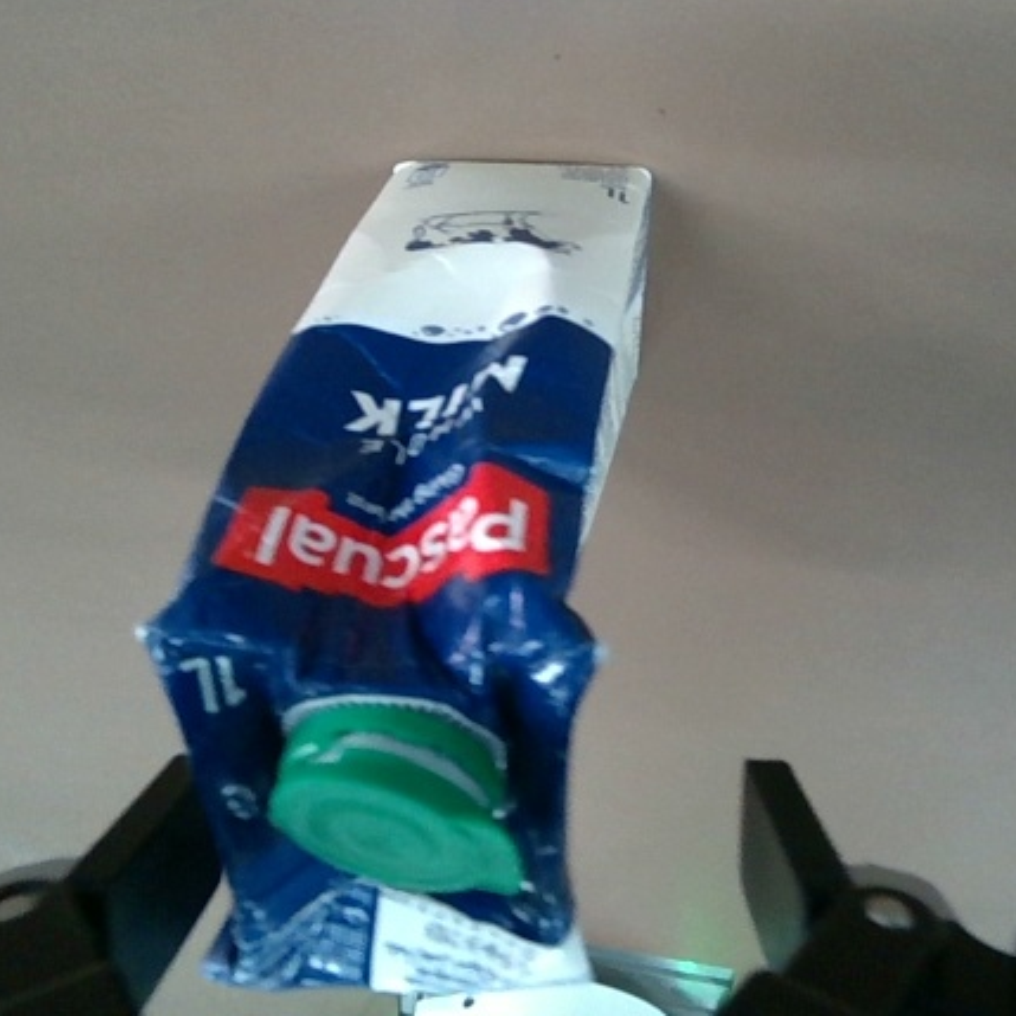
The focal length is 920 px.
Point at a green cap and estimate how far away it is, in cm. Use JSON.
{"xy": [387, 789], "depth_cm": 11.2}
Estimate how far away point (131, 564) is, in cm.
38.3
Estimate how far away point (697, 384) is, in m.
0.300
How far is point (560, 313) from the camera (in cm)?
17.3
